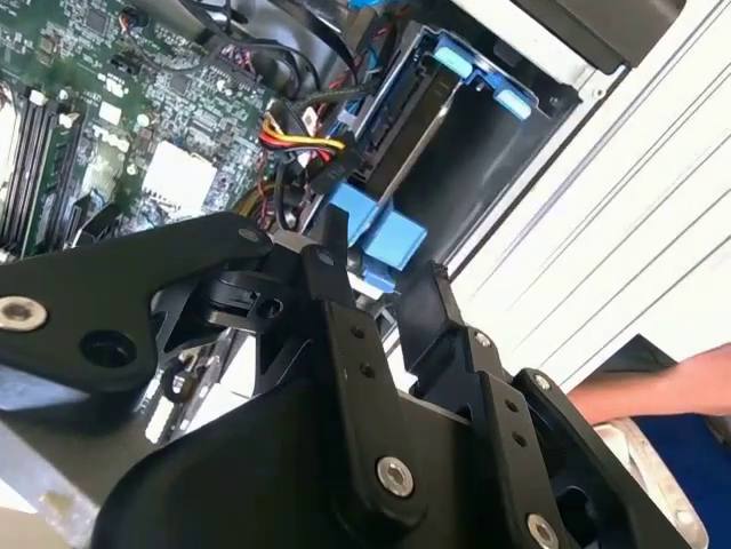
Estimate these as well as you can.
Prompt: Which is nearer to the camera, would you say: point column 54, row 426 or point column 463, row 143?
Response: Point column 54, row 426

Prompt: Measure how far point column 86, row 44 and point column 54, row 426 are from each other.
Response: Roughly 32.7 centimeters

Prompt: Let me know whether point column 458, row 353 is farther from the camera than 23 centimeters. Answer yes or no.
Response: No

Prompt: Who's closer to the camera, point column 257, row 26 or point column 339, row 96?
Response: Point column 339, row 96

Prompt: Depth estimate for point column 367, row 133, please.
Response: Roughly 20.3 centimeters

